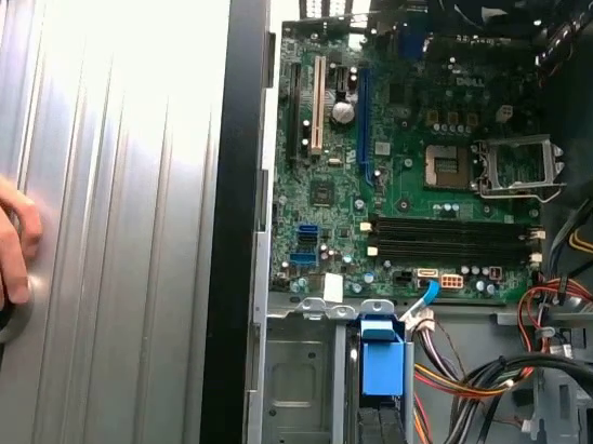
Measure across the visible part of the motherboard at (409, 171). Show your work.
Physical size ≈ 23.7 cm
Edges: (403, 297), (417, 33)
Size in the image = sqrt((417 - 403)^2 + (297 - 33)^2) = 264 px
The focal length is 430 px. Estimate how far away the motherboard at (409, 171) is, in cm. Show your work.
Depth = focal length * physical size / size in the image = 430 * 23.7 / 264 = 38.6 cm
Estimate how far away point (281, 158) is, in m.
0.37
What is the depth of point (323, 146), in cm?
37.6
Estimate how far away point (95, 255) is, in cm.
36.8
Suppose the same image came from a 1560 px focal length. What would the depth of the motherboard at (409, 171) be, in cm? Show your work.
Depth = focal length * physical size / size in the image = 1560 * 23.7 / 264 = 140.0 cm
